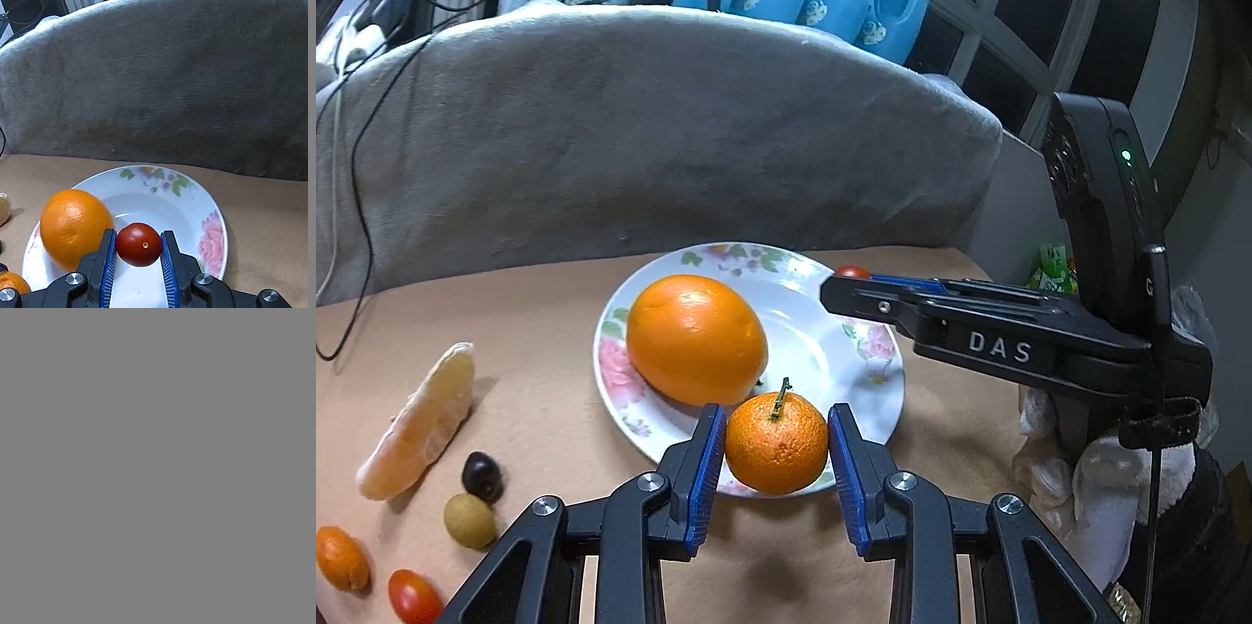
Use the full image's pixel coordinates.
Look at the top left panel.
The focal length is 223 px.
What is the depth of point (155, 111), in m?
0.208
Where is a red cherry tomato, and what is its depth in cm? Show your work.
Position in the image: (139, 244)
Endpoints: (122, 228), (155, 261)
Apparent size = sqrt((155 - 122)**2 + (261 - 228)**2) = 47 px
True size ~ 2.4 cm
Distance = focal length * true size / apparent size = 223 * 2.4 / 47 = 11.4 cm
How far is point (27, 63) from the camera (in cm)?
21.0
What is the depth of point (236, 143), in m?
0.198
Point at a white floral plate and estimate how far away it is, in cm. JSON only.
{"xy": [211, 220], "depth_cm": 16.3}
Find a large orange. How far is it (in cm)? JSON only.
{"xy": [75, 227], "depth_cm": 15.6}
